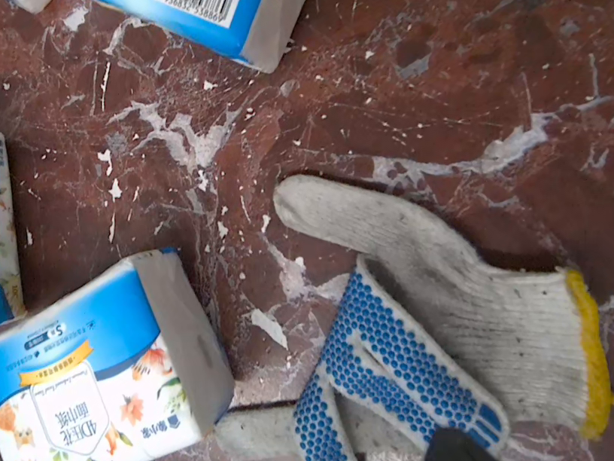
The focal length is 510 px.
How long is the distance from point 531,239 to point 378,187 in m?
0.075

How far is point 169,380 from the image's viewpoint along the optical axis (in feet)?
0.847

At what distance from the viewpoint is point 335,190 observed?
30.4 centimetres

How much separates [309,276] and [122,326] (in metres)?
0.114

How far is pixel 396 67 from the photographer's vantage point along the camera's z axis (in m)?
0.298

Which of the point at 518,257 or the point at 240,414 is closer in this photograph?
the point at 518,257

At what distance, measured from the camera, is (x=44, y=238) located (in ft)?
1.143

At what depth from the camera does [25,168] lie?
0.347 meters

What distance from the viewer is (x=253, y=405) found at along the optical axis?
328mm

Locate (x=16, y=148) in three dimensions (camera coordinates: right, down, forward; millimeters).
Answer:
(-222, -57, 348)

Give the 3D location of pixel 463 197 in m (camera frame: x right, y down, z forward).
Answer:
(0.078, -0.018, 0.298)

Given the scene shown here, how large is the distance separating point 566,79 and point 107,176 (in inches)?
10.68

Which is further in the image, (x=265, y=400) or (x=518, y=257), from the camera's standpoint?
(x=265, y=400)

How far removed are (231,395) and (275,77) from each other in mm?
179

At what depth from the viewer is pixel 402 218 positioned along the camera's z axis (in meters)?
0.298

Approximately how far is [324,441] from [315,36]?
212 mm

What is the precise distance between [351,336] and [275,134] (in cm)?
11.5

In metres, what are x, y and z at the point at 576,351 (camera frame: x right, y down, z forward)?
(0.119, 0.049, 0.286)

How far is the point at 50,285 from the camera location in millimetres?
350

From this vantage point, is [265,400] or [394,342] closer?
[394,342]

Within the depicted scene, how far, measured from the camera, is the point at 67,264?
346mm
